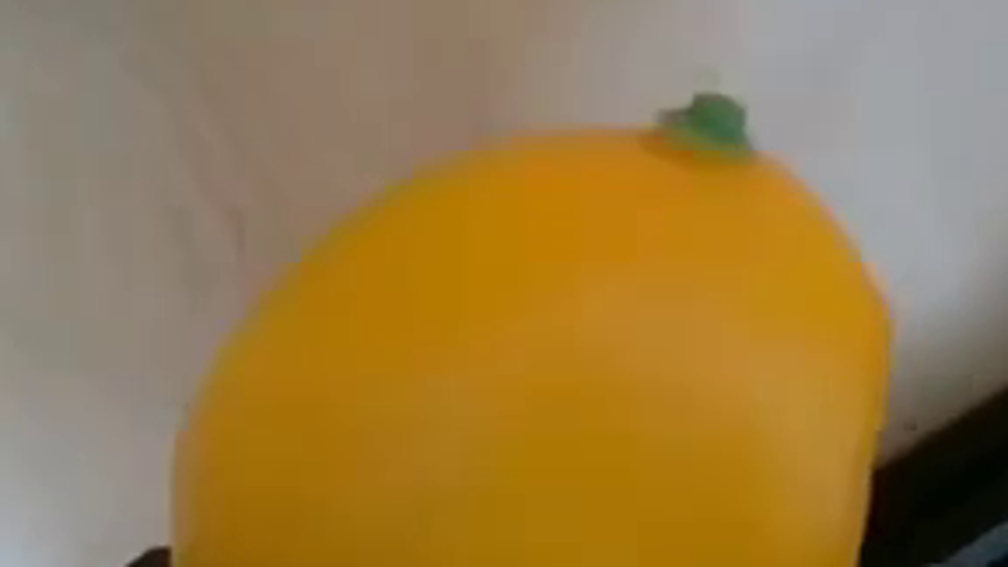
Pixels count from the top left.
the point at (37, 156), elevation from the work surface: 0 millimetres
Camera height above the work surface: 126 millimetres
